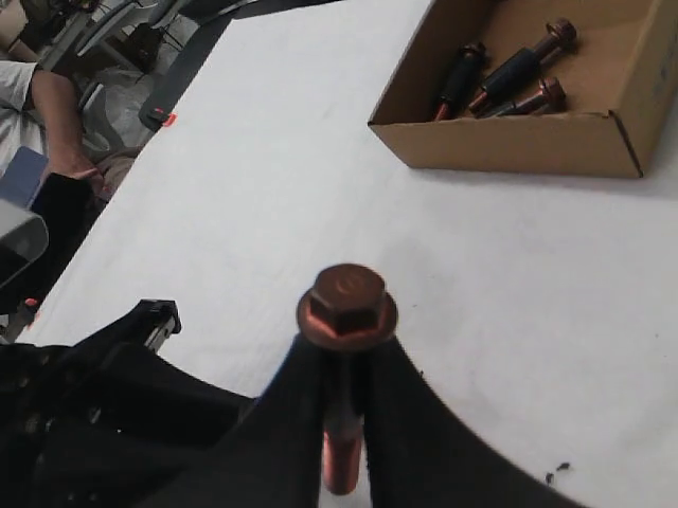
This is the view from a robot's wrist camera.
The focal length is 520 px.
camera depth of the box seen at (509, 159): 11.3in
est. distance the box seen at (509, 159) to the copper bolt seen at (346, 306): 8.6in
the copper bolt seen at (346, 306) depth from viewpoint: 3.8in
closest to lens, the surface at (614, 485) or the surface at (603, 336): The surface at (614, 485)
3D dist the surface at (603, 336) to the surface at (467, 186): 4.8in
